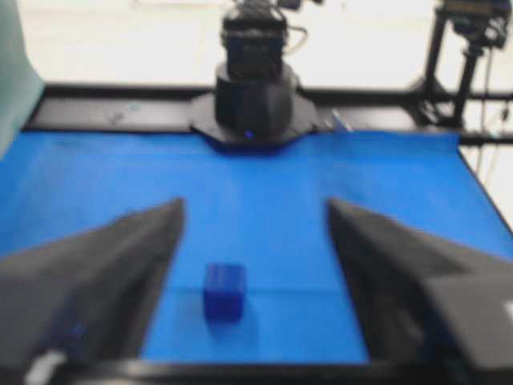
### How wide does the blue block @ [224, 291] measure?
Around 39 mm, I'd say.

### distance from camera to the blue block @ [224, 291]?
The depth is 473 mm.

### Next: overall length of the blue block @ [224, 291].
It's 56 mm long.

